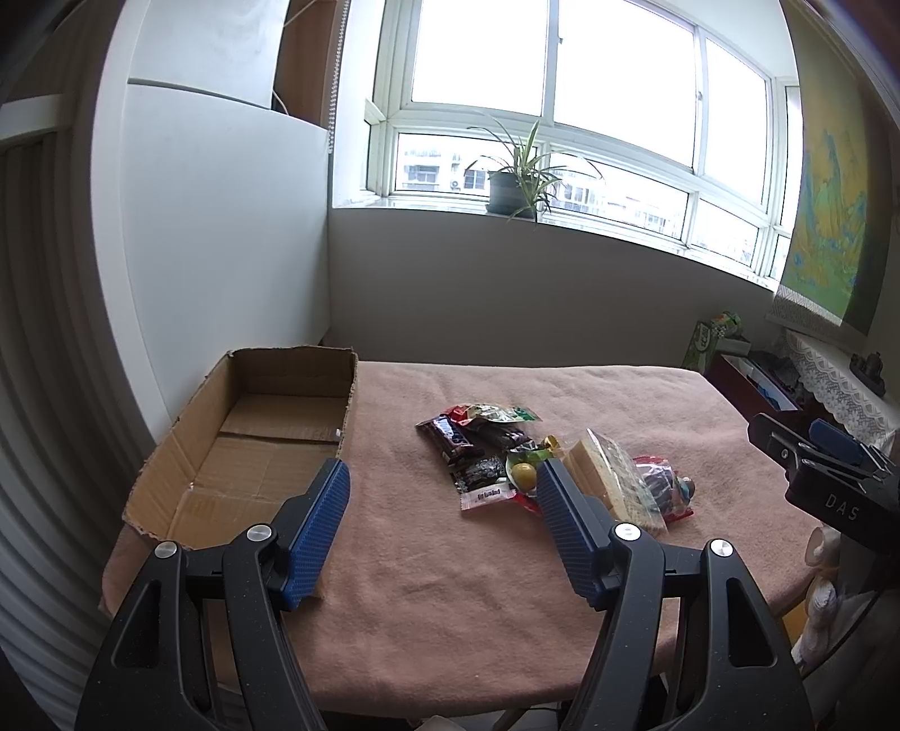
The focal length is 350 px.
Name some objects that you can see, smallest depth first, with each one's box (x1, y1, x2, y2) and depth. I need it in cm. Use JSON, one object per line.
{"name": "bread in plastic bag", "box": [560, 428, 668, 538], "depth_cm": 26.1}
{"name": "dark snack packet", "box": [451, 456, 506, 494], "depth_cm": 31.3}
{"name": "green snack packet", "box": [508, 443, 553, 465], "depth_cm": 32.3}
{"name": "dark snack packet", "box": [417, 415, 484, 465], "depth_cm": 32.9}
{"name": "brown cardboard box", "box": [123, 346, 357, 549], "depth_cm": 33.0}
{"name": "dark snack packet", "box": [465, 418, 530, 451], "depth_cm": 33.7}
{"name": "potted green plant", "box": [466, 118, 566, 223], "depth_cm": 68.9}
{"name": "green box", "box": [682, 321, 719, 374], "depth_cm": 85.9}

